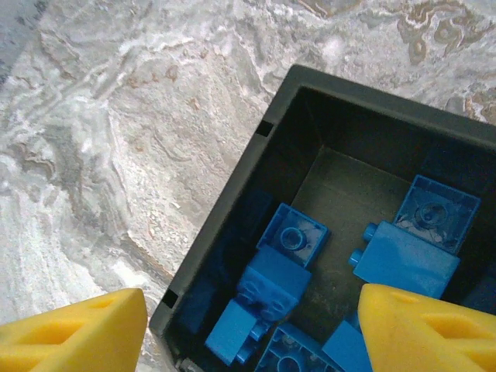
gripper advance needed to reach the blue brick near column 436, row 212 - 6 cm
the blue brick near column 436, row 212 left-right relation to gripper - Right
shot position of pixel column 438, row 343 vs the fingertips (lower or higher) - Lower
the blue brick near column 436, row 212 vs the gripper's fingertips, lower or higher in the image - Higher
